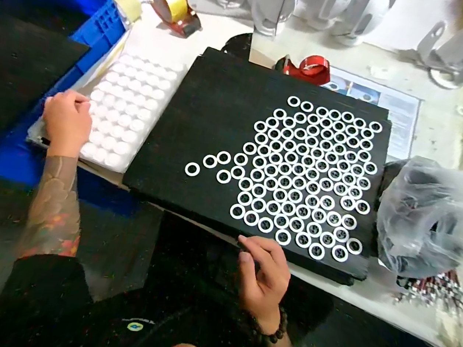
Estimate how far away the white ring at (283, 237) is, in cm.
39.6
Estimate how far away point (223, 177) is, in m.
0.427
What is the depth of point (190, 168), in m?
0.430
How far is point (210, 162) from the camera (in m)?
0.436
